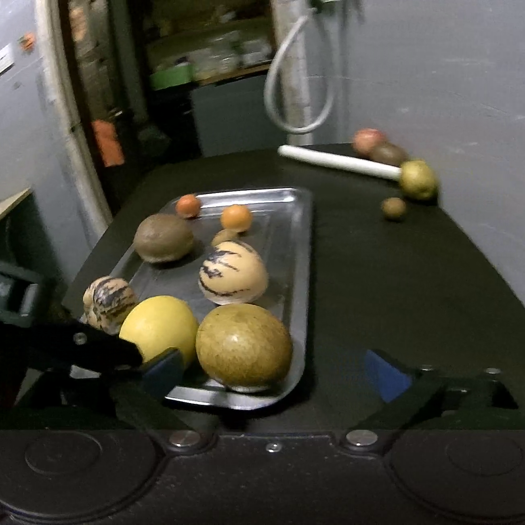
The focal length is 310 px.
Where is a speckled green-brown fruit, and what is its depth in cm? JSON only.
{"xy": [244, 347], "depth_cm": 16.0}
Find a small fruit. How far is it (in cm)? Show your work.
Location: (235, 217)
Endpoints: (222, 213), (252, 222)
Size in the image = √((252 - 222)² + (222 - 213)²) = 31 px
True size ≈ 3.5 cm
Depth = focal length × true size / size in the image = 310 × 3.5 / 31 = 35.0 cm
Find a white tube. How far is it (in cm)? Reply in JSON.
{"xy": [354, 164], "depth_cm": 43.5}
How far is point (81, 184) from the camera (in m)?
0.84
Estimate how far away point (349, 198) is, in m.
0.39
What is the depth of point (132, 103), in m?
1.54
